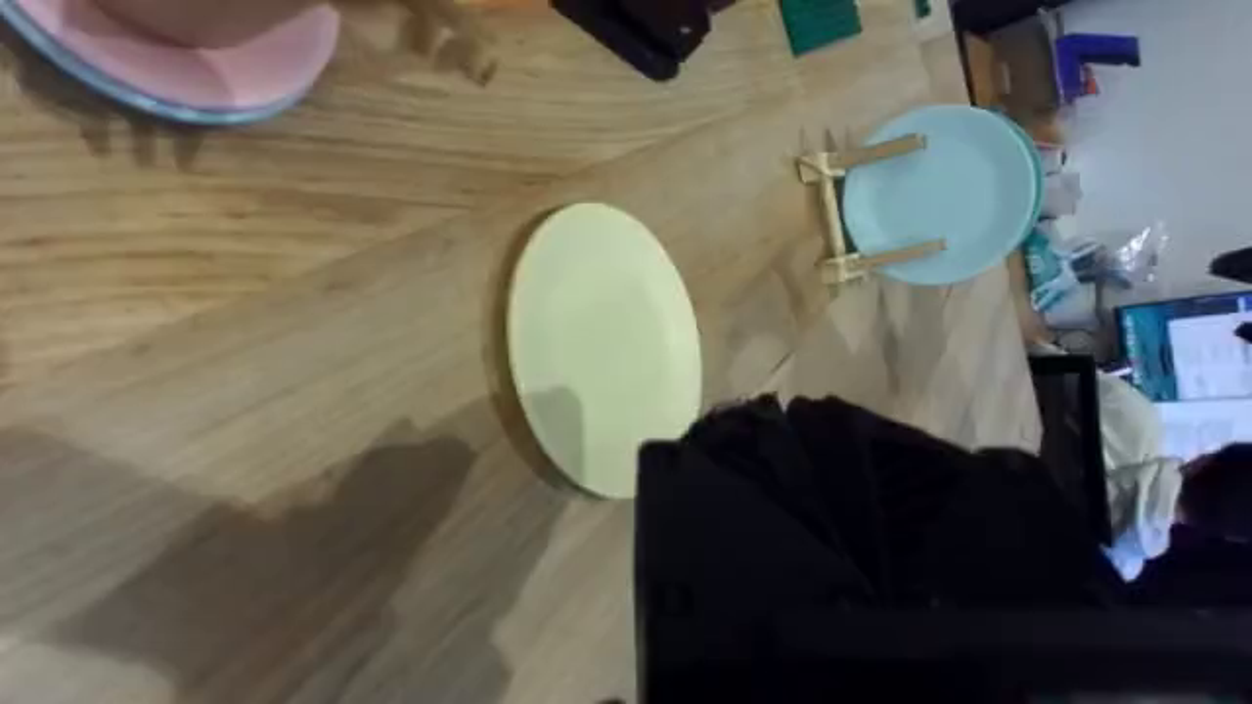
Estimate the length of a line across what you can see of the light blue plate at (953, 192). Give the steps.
Actual size: about 11.2 cm
Edges: (942, 106), (942, 284)
Size in the image = 284 - 106 = 178 px
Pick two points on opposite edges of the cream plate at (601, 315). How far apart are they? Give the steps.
Actual size: about 11.5 cm
Edges: (580, 204), (629, 497)
Size in the image = sqrt((629 - 580)^2 + (497 - 204)^2) = 297 px
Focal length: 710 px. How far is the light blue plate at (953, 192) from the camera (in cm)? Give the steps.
Depth = focal length * actual size / size in the image = 710 * 11.2 / 178 = 44.7 cm
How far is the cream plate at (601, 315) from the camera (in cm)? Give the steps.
Depth = focal length * actual size / size in the image = 710 * 11.5 / 297 = 27.5 cm
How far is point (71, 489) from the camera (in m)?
0.14
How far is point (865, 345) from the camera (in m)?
0.52
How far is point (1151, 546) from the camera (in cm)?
148.8
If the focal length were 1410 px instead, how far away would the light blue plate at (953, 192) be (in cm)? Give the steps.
Depth = focal length * actual size / size in the image = 1410 * 11.2 / 178 = 88.7 cm
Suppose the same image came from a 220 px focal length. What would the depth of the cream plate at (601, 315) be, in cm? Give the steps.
Depth = focal length * actual size / size in the image = 220 * 11.5 / 297 = 8.5 cm
